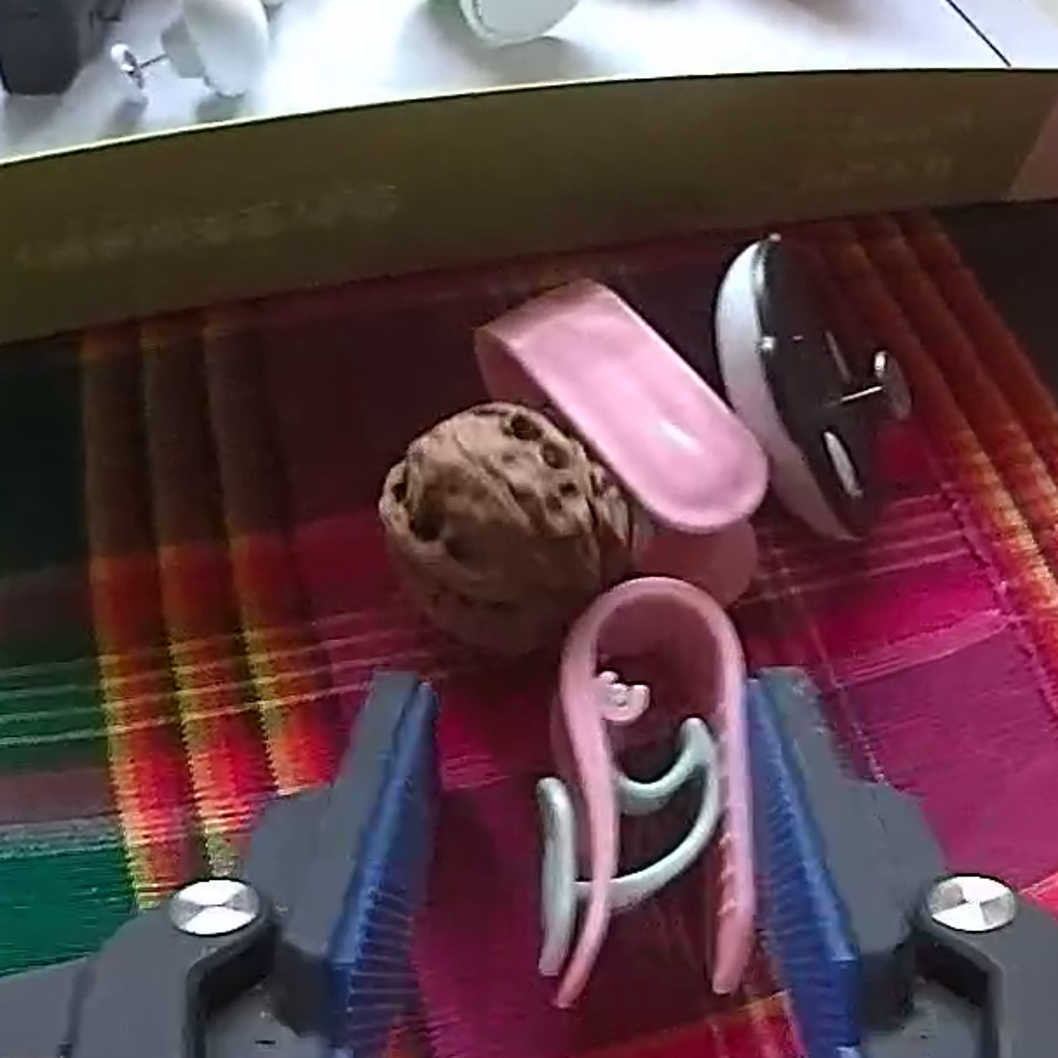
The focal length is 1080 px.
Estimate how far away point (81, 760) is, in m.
0.12
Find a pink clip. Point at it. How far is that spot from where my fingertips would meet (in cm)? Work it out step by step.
Where the fingertips would meet: pixel (583, 708), depth ≈ 13.1 cm
Pink clip: pixel (570, 354), depth ≈ 14.1 cm
Ahead = object depth − fingertip depth = 14.1 − 13.1 = 1.0 cm
Right of the fingertips ≈ -0.2 cm
Down from the fingertips ≈ -4.4 cm
Distance = √(ahead² + right² + down²) = √(1.0² + (-0.2)² + (-4.4)²) = 4.5 cm
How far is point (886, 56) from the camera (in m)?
0.23
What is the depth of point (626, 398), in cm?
13.6
